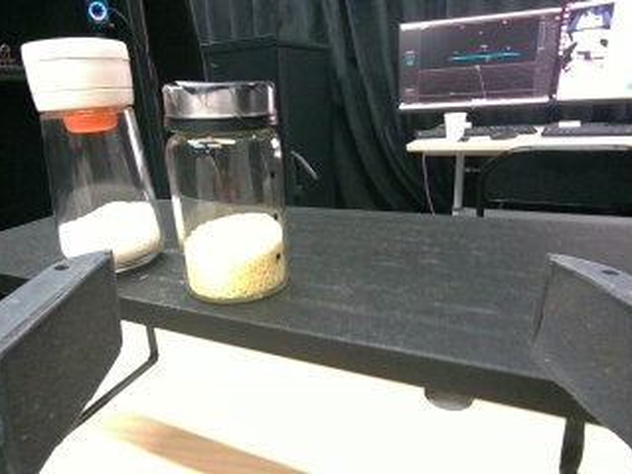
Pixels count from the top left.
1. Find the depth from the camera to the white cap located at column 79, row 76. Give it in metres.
0.221 metres
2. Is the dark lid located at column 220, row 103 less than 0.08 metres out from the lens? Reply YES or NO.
NO
